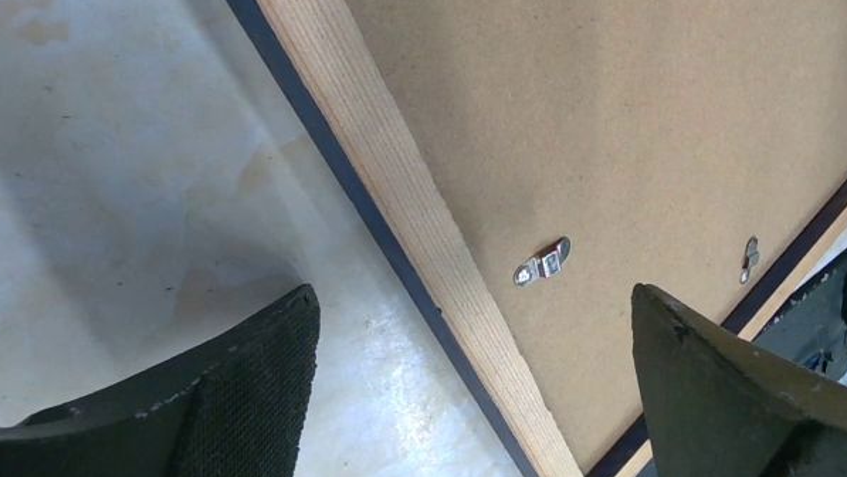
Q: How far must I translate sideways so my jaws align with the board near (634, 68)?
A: right by 5.0 centimetres
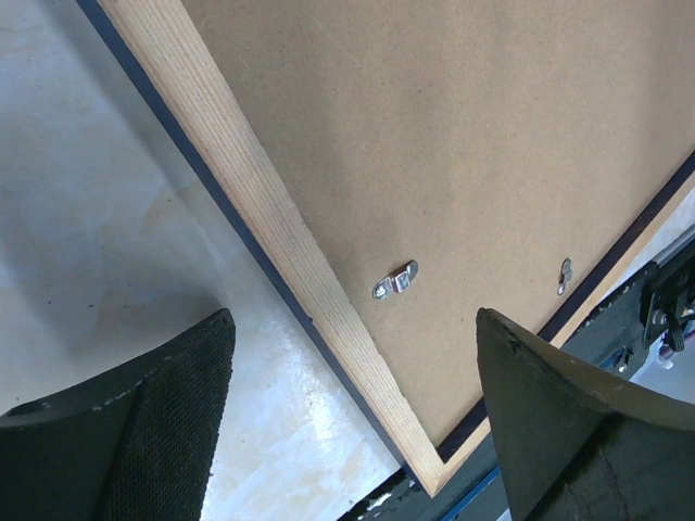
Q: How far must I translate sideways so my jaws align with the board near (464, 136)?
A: right by 4.3 centimetres
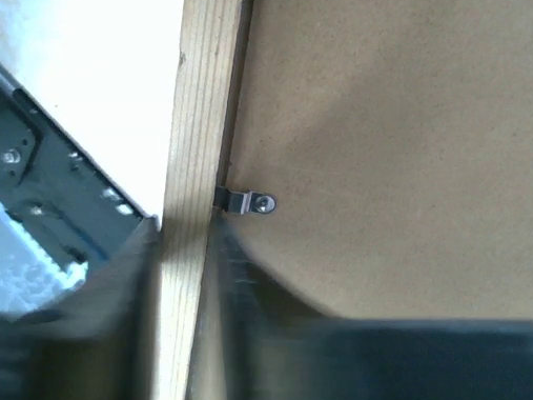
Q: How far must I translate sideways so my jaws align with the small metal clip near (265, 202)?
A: right by 4.6 centimetres
